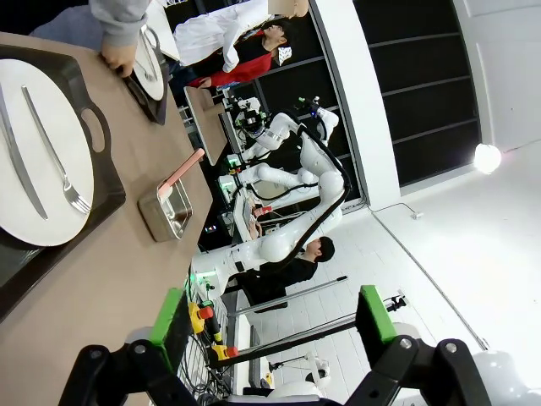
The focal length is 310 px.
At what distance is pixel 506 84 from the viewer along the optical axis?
3596 mm

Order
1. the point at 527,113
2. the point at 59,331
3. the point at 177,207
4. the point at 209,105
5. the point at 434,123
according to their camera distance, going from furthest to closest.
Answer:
the point at 434,123 > the point at 527,113 > the point at 209,105 > the point at 177,207 > the point at 59,331

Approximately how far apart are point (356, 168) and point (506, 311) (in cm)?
326.0

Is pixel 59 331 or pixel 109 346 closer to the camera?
pixel 59 331

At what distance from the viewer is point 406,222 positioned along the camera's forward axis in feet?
14.273

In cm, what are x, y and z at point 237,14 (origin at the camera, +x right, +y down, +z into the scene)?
(-17.7, -108.0, 148.4)

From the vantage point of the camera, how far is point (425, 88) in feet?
14.773

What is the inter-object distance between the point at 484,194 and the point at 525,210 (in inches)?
32.37

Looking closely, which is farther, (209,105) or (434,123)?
(434,123)

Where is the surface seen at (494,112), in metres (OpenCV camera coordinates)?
(3.940, -1.673, 4.175)

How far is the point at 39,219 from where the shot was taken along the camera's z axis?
0.965 ft

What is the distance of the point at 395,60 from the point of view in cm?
430.4

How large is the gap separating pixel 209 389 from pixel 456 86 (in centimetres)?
577.8

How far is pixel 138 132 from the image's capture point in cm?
70.4

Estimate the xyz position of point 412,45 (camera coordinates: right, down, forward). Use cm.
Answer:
(236.1, -269.3, 422.7)

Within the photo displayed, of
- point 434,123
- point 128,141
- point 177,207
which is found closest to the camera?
point 128,141

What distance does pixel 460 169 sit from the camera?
5003 millimetres

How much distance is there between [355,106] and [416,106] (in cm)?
117.0

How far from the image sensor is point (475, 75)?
433.7 cm

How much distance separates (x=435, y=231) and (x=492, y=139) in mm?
2429

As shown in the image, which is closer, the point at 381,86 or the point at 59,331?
the point at 59,331

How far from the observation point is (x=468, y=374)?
0.077m

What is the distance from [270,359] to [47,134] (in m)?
2.662
